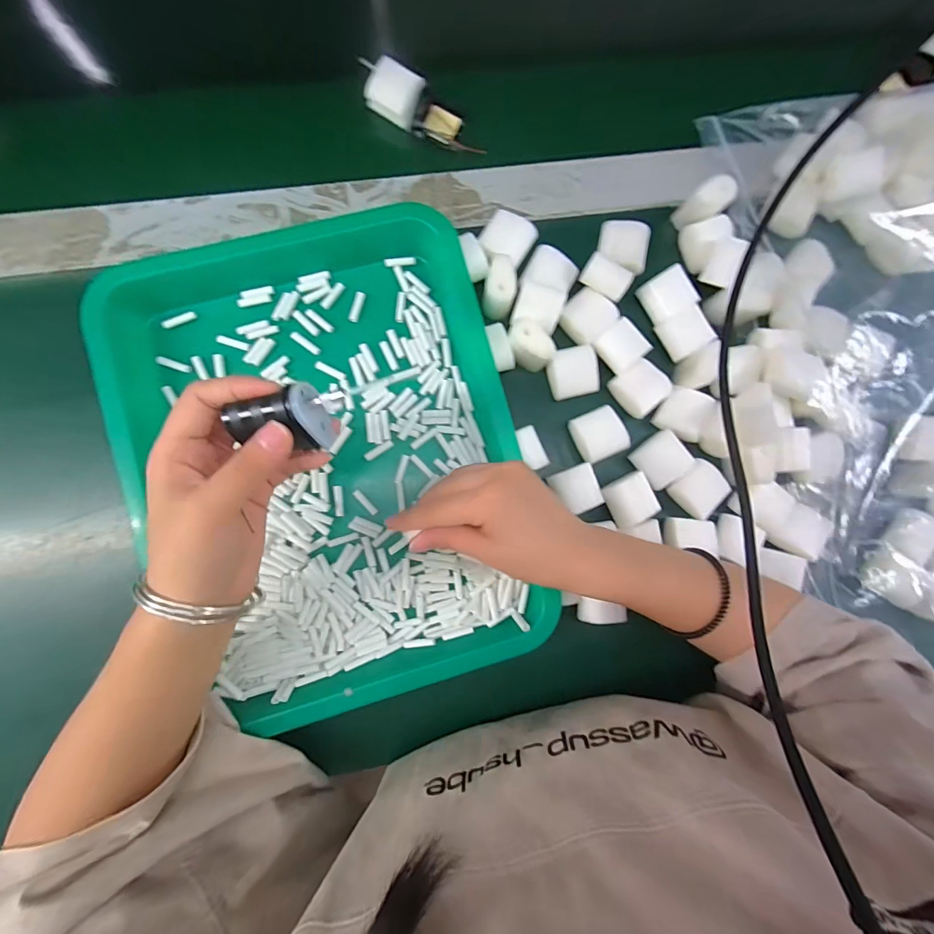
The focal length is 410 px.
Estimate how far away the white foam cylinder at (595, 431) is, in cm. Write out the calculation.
Opposite edges: (575, 446), (624, 425)
True size ≈ 4.1 cm
Size in pixels = √((624 - 575)² + (446 - 425)²) = 53 px
Depth = focal length × true size / size in pixels = 410 × 4.1 / 53 = 31.7 cm
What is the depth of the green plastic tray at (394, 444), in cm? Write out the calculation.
Opposite edges: (255, 234), (385, 700)
True size ≈ 34.8 cm
Size in pixels = √((385 - 255)² + (700 - 234)²) = 484 px
Depth = focal length × true size / size in pixels = 410 × 34.8 / 484 = 29.5 cm
